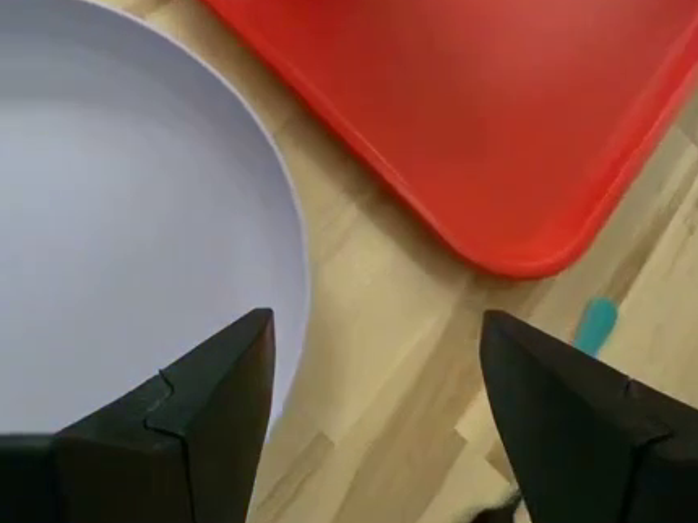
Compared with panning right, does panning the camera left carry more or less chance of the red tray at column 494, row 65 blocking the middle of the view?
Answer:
less
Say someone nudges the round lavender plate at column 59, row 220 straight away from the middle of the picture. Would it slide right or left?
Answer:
left
